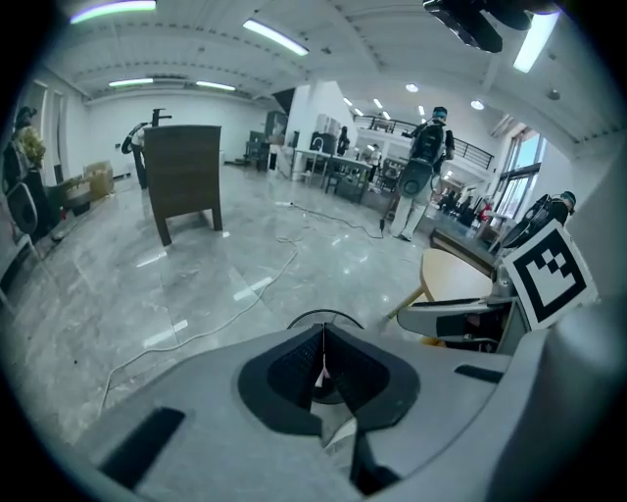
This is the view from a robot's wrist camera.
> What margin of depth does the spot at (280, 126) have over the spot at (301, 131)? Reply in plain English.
By about 0.78 m.
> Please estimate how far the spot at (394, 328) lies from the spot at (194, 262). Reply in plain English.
Looks like 1.18 m.
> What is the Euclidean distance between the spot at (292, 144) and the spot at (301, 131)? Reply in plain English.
Somewhere around 0.54 m.
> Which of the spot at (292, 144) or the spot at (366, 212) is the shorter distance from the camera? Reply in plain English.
That's the spot at (366, 212).
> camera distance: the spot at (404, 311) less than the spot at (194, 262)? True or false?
True
